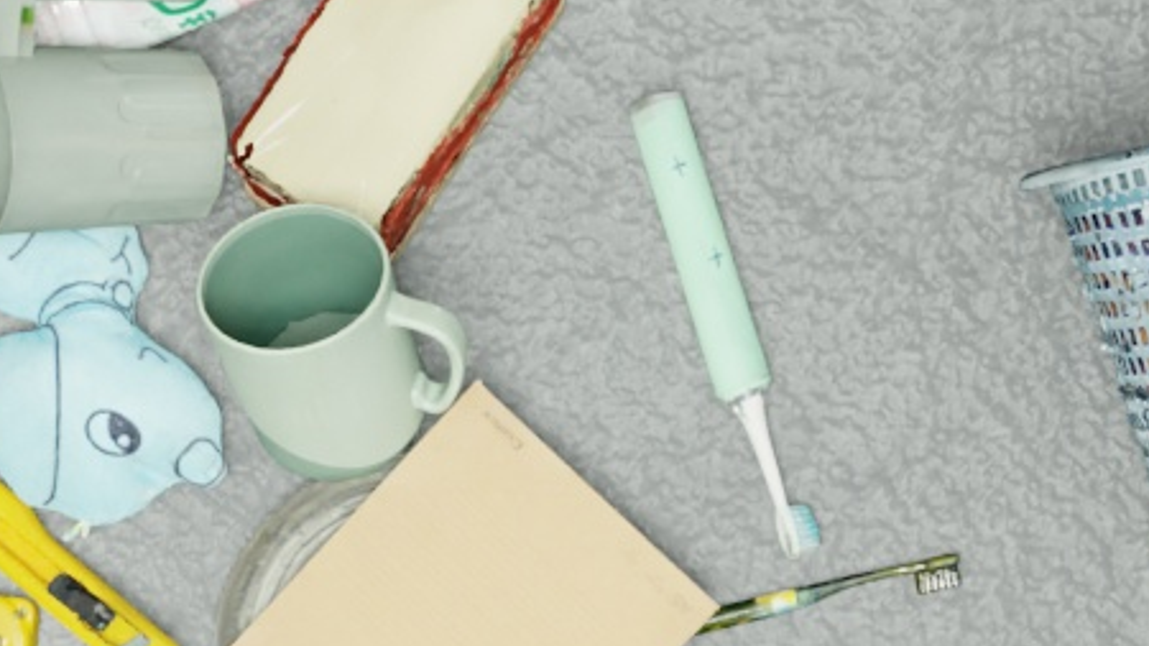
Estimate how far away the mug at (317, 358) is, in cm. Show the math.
Edge pixels: (226, 234), (415, 441)
Actual size ≈ 12.3 cm
Size in pixels = sqrt((415 - 226)^2 + (441 - 234)^2) = 280 px
Focal length ≈ 2340 px
Depth = focal length * actual size / size in pixels = 2340 * 12.3 / 280 = 102.8 cm
